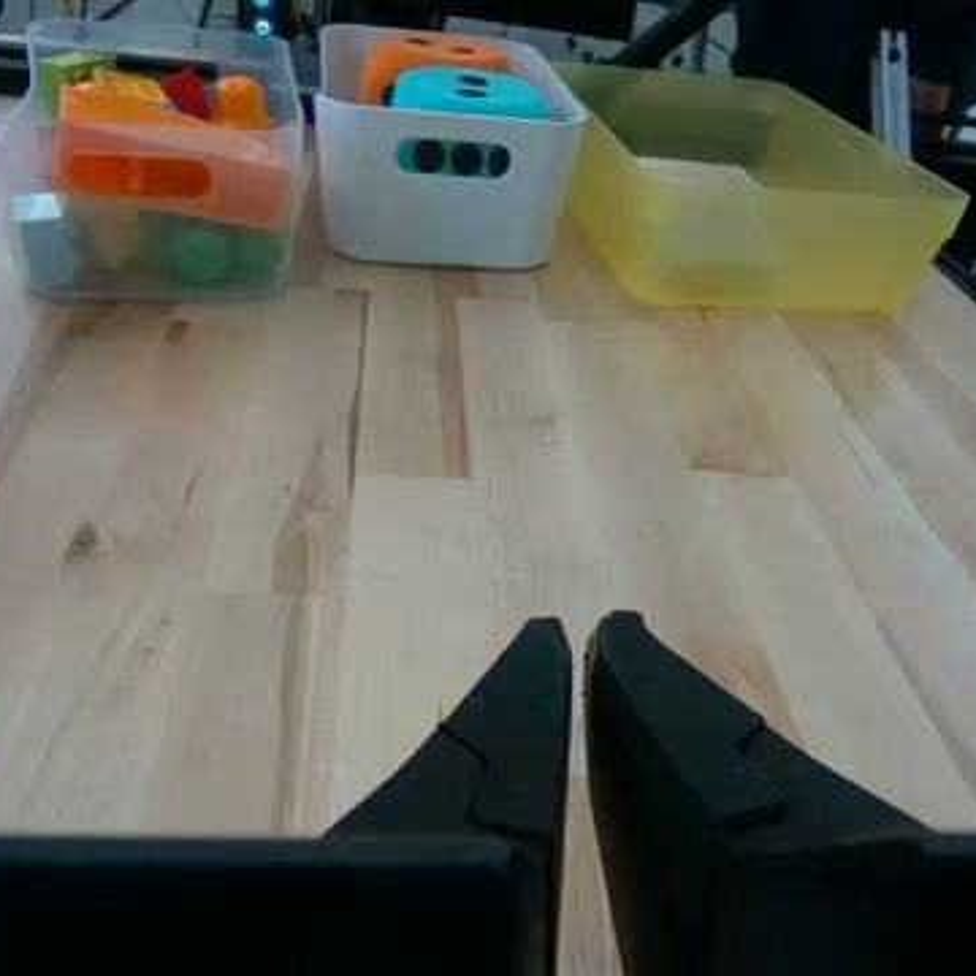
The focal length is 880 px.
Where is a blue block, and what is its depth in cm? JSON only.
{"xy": [435, 90], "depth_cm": 45.0}
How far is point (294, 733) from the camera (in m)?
0.232
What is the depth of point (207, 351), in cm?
38.0
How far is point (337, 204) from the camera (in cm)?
44.9
